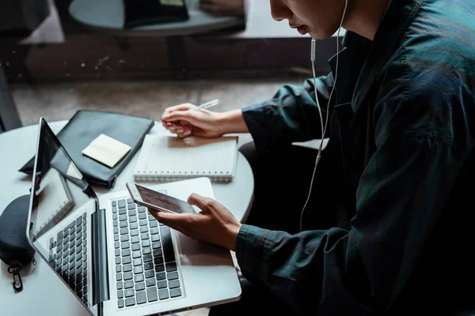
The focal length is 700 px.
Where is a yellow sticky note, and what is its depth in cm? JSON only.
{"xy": [106, 150], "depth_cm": 139.3}
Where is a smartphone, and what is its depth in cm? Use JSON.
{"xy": [157, 200], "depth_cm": 123.3}
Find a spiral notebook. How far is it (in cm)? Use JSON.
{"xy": [186, 159], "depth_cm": 138.0}
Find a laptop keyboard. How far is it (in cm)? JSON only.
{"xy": [142, 257], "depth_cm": 121.4}
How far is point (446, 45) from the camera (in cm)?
105.4
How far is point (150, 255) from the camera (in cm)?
121.7
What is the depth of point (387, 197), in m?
1.048
